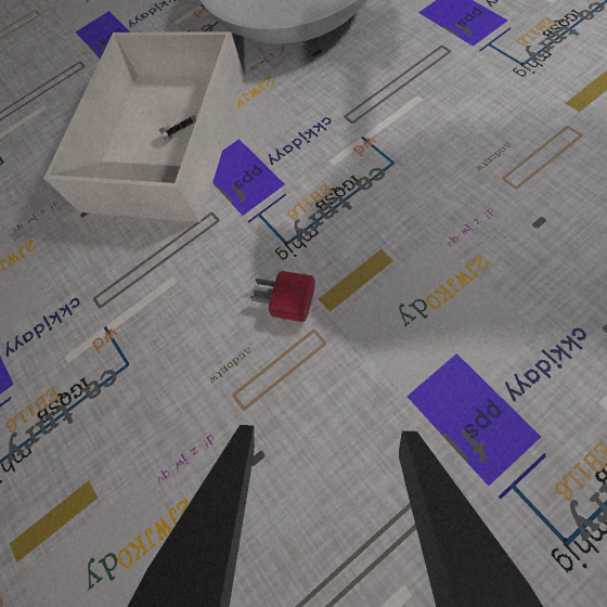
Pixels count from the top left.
> Can you tell how far the bolt located at (176, 128) is from the camera? No need to be exact. Don't use digits.
three hundred fifty-eight millimetres
> Can you tell how far the plug located at (288, 295) is from the camera? No need to be exact. Don't use digits.
two hundred eighty millimetres
> Can you tell how far the tray located at (132, 120) is from the camera? No need to be exact. Don't use digits.
three hundred seventy-eight millimetres
> Can you tell how far point (595, 408) is from the camera? No need to be exact. Don't use digits.
two hundred forty-five millimetres
